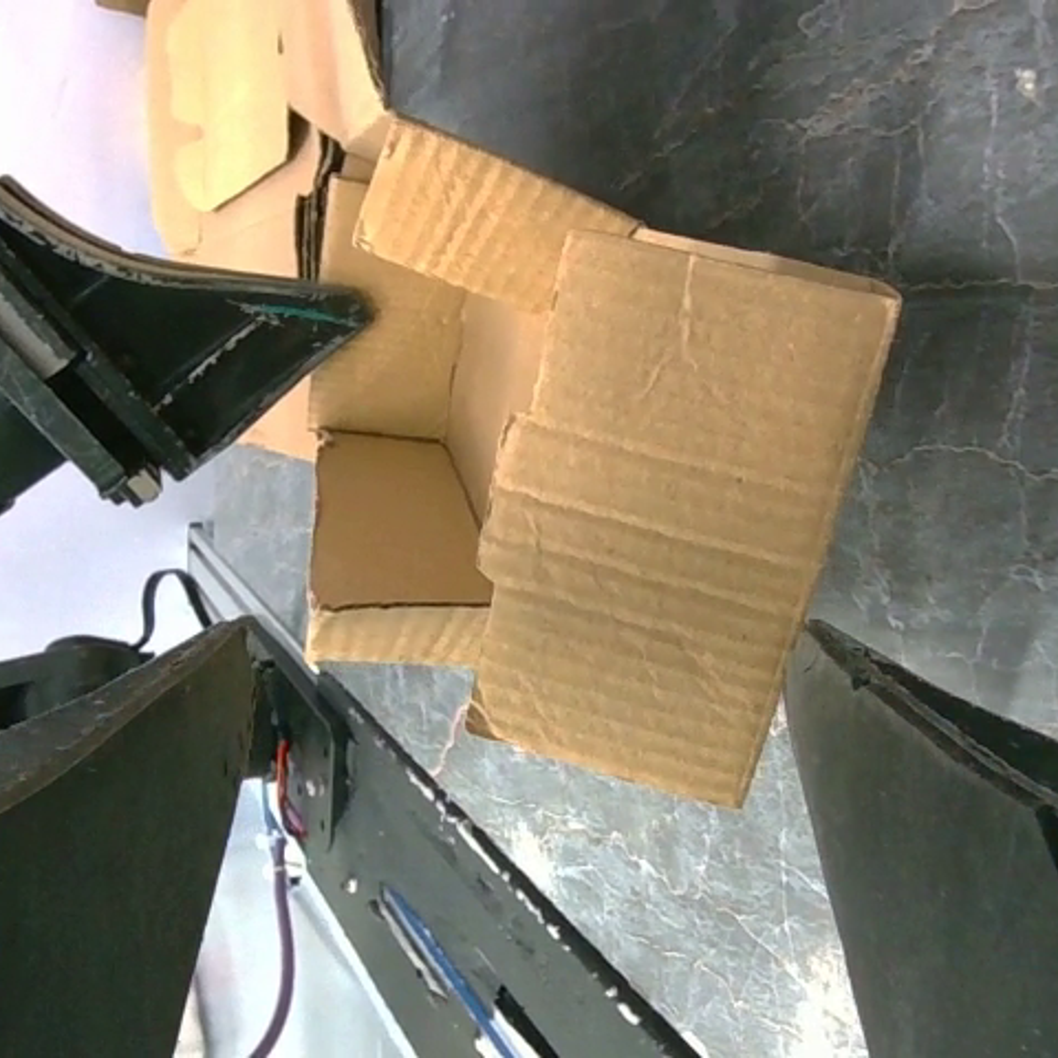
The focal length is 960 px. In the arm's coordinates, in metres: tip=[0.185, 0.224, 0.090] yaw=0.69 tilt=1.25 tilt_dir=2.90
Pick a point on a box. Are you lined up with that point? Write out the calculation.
Box: pixel (580, 430)
Spot straight below the gripper: (516, 639)
Gap right in the picture: about 0.013 m
Gap up in the picture: about 0.032 m
Picture right, in the arm's axes = (cos(yaw), sin(yaw)) = (cos(0.69), sin(0.69)) = (0.771, 0.637)
Picture up, in the arm's axes = (-sin(yaw), cos(yaw)) = (-0.637, 0.771)
Move = gap right * picture right + gap up * picture up = 0.013 * (0.771, 0.637) + 0.032 * (-0.637, 0.771) = (-0.010, 0.033) m
Target = tip + move = (0.185, 0.224) + (-0.010, 0.033) = (0.175, 0.257) m
Distance to move = sqrt((-0.010)^2 + 0.033^2) = 0.034 m
Lined up (within 0.02 m)? 0.034 >= 0.02, so no
